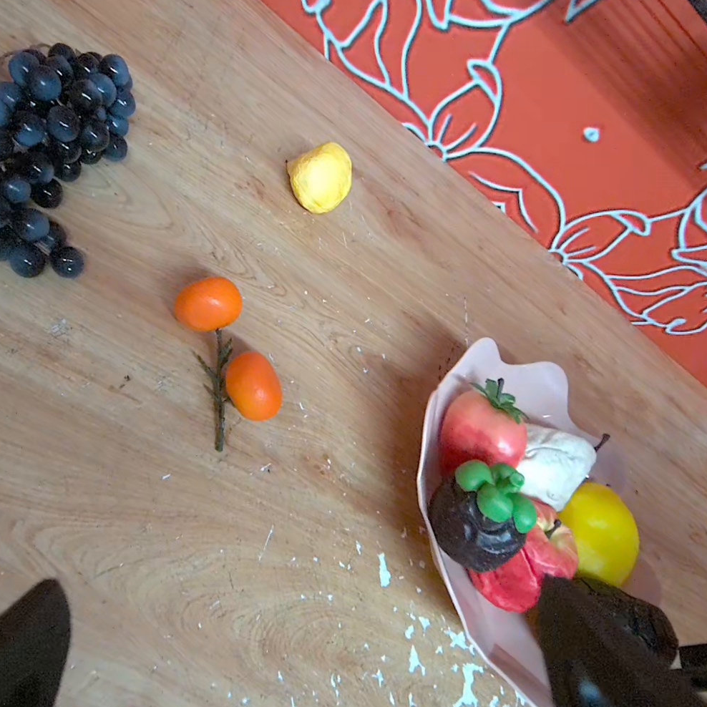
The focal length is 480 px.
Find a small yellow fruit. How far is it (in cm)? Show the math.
Pixel: (320, 172)
Edge pixels: (294, 193), (351, 165)
Size in the image = √((351 − 294)² + (193 − 165)²) = 64 px
True size ≈ 5.4 cm
Depth = focal length × true size / size in the image = 480 × 5.4 / 64 = 40.5 cm
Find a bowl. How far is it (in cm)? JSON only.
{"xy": [501, 635], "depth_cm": 33.9}
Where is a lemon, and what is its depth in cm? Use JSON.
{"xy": [597, 515], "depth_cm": 37.3}
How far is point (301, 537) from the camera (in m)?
0.317
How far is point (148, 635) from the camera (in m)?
0.250
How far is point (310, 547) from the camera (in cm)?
31.7
